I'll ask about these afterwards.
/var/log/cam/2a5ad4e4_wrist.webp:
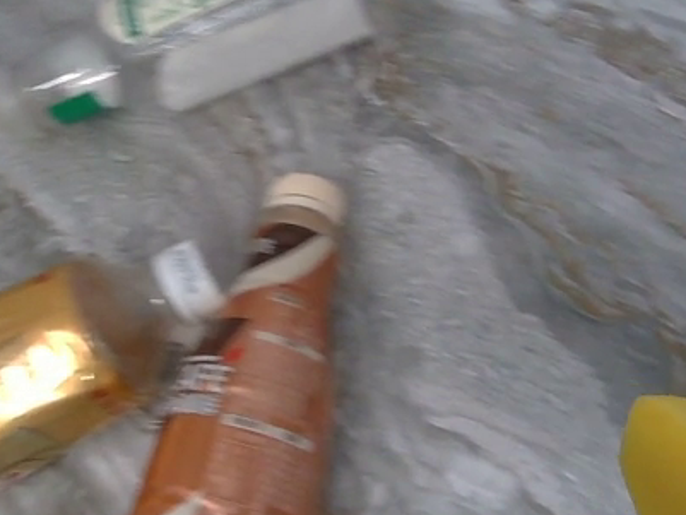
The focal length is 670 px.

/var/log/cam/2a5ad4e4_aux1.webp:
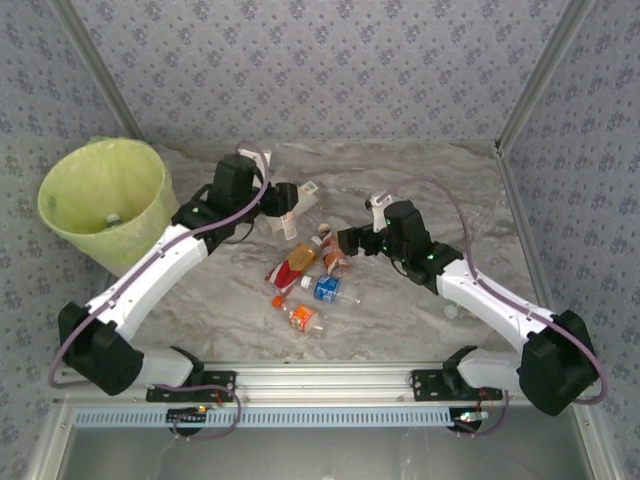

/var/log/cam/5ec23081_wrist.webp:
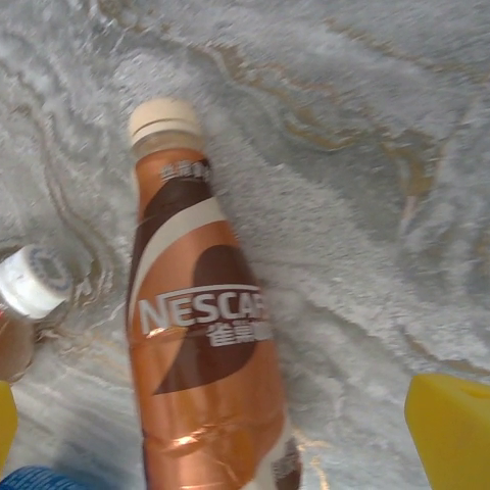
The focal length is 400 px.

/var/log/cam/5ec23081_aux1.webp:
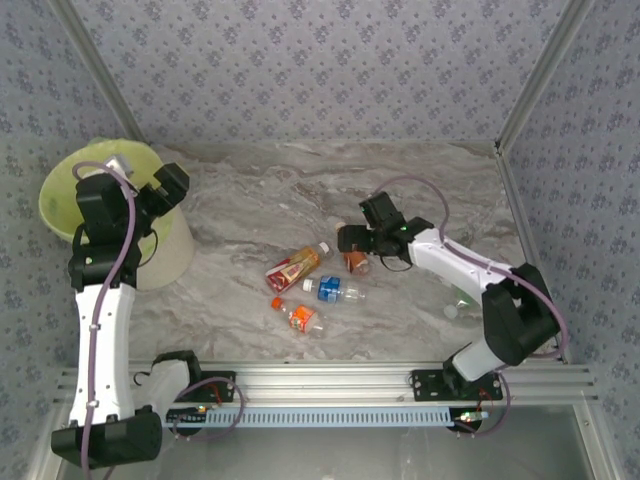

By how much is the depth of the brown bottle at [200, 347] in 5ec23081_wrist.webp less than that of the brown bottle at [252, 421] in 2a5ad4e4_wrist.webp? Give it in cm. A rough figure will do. 8 cm
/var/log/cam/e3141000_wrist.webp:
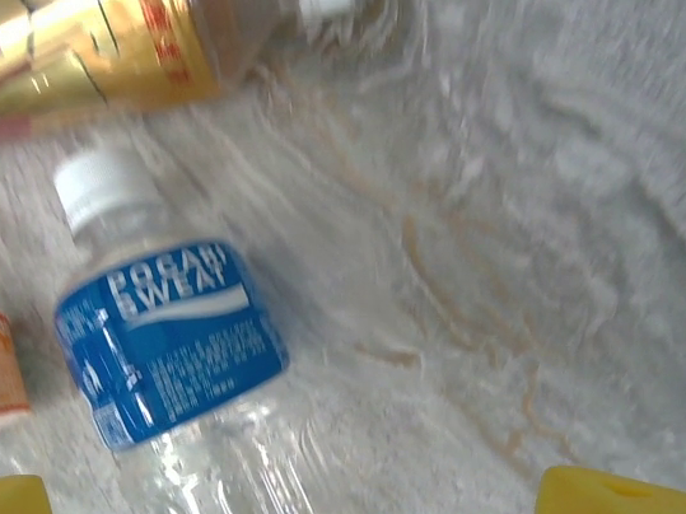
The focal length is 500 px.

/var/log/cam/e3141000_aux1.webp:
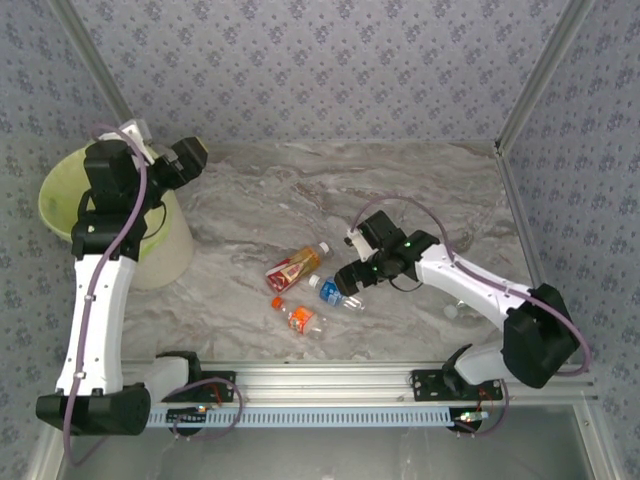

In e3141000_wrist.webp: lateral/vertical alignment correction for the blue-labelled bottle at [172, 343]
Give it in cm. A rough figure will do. Left by 3 cm, up by 1 cm
